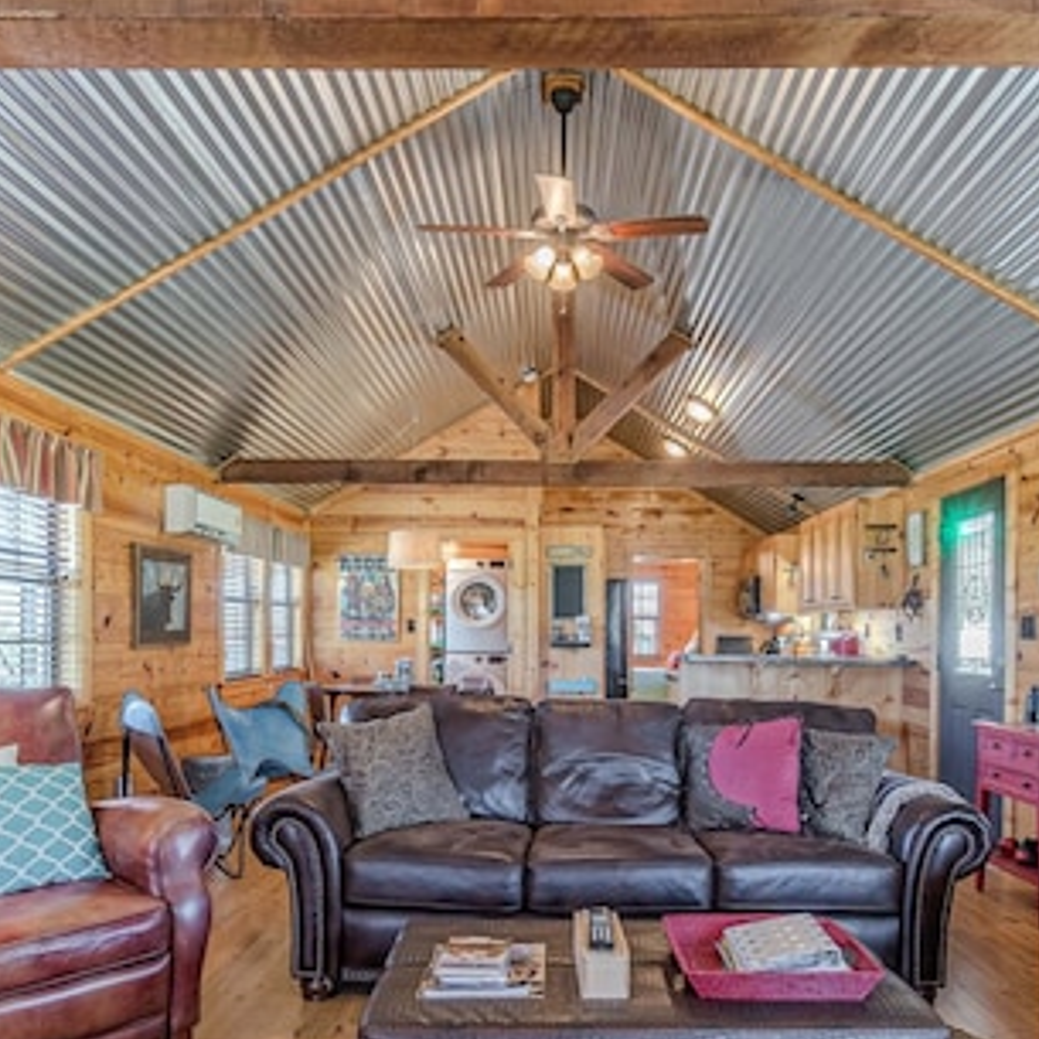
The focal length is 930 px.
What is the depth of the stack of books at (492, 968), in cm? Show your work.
Endpoints: (426, 968), (547, 968)
True span: about 26.6 cm
Span in pixels = 547 - 426 = 121 px
Distance = focal length * true span / span in pixels = 930 * 26.6 / 121 = 204.4 cm
